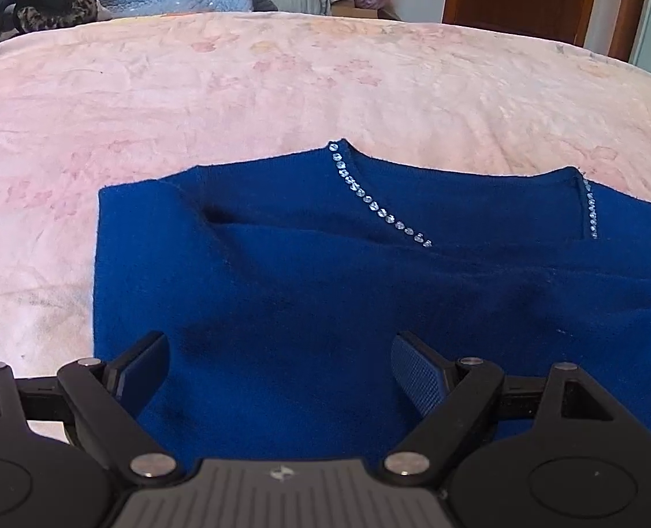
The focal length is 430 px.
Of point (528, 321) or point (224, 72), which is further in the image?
point (224, 72)

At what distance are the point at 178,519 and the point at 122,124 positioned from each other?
0.322m

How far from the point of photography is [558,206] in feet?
0.869

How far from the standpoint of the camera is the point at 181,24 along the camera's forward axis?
1.600ft

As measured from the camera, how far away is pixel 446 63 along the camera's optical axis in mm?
445

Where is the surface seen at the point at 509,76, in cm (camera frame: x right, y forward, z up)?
(21.9, 43.8, 21.2)

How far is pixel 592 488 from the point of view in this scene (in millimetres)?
51

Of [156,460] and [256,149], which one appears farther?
[256,149]

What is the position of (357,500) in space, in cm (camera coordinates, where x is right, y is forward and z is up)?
(0.5, 5.5, -3.4)

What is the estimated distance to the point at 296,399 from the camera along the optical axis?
0.520 ft

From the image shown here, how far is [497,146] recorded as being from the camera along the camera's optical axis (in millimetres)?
321

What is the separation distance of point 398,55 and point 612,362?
399 millimetres

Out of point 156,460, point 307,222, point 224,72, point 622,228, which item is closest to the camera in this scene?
point 156,460

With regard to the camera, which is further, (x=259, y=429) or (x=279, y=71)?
(x=279, y=71)

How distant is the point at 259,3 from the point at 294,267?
0.776 metres

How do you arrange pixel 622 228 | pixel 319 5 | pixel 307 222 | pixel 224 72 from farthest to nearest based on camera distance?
pixel 319 5 > pixel 224 72 > pixel 622 228 > pixel 307 222

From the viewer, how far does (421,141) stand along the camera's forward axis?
1.032ft

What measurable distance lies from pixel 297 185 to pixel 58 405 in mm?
191

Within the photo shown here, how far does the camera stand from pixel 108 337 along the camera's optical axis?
0.170 metres

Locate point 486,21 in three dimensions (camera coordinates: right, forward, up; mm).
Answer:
(933, 2022, 1323)

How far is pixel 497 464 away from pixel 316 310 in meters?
0.123

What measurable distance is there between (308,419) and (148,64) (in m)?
0.392

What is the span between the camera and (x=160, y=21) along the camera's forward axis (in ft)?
1.662
